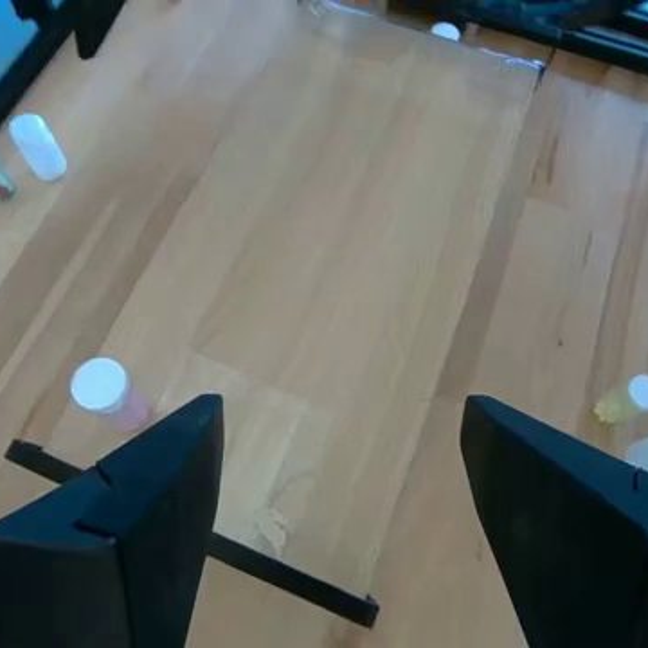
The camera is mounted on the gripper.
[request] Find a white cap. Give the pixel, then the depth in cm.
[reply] (99, 384), 28 cm
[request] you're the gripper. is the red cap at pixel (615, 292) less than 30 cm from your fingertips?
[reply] I don't see a red cap.
